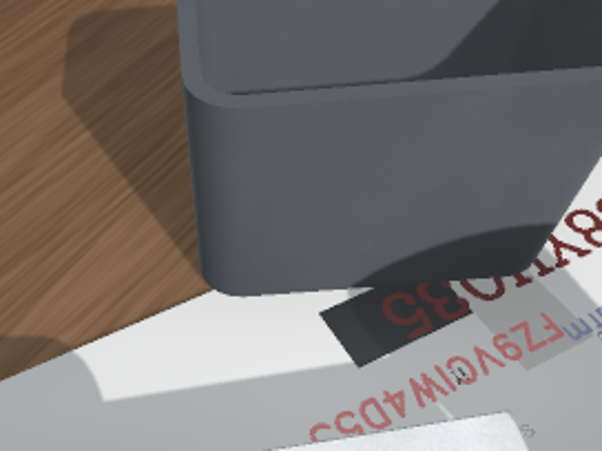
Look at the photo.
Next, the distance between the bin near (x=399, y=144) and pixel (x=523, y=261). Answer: about 8.5 cm
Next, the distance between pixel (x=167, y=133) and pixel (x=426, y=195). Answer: about 14.0 cm
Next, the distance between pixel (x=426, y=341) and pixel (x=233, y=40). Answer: about 13.1 cm
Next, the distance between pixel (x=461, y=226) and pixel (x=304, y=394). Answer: about 7.8 cm
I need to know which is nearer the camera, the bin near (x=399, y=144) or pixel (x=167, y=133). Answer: the bin near (x=399, y=144)
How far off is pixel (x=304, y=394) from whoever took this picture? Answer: about 20.4 cm
